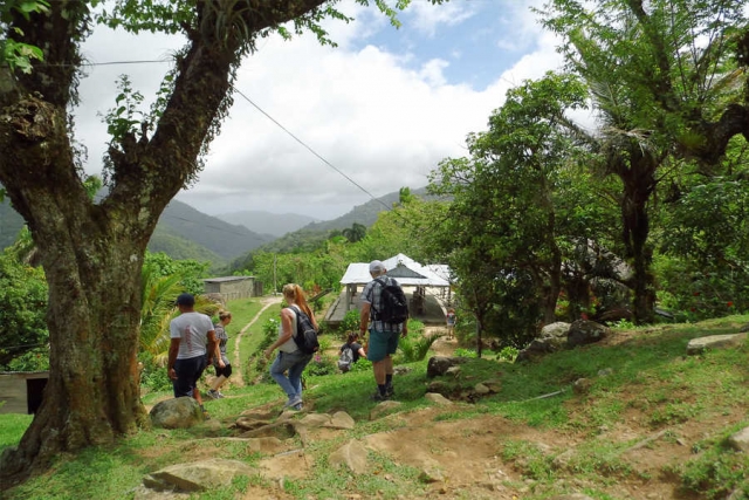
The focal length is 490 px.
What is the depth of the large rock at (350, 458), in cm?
365.6
